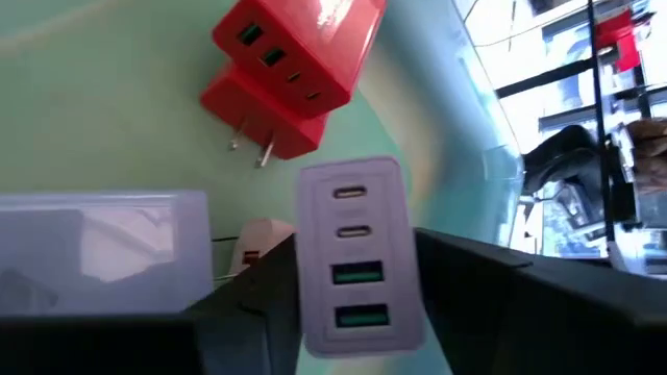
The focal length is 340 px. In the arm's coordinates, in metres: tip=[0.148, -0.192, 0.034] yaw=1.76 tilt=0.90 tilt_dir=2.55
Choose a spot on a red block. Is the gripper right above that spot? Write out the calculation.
Red block: at (237, 99)
Spot straight below the gripper: (270, 250)
Error right in the image ~ -0.033 m
Error up in the image ~ 0.052 m
Image right, in the arm's axes = (cos(yaw), sin(yaw)) = (cos(1.76), sin(1.76)) = (-0.188, 0.982)
Image up, in the arm's axes = (-sin(yaw), cos(yaw)) = (-0.982, -0.188)
Move = error right * image right + error up * image up = -0.033 * (-0.188, 0.982) + 0.052 * (-0.982, -0.188) = (-0.045, -0.042) m
Target = tip + move = (0.148, -0.192) + (-0.045, -0.042) = (0.103, -0.234) m
Distance to move = sqrt((-0.045)**2 + (-0.042)**2) = 0.062 m
Lined up (within 0.02 m)? 0.062 >= 0.02, so no
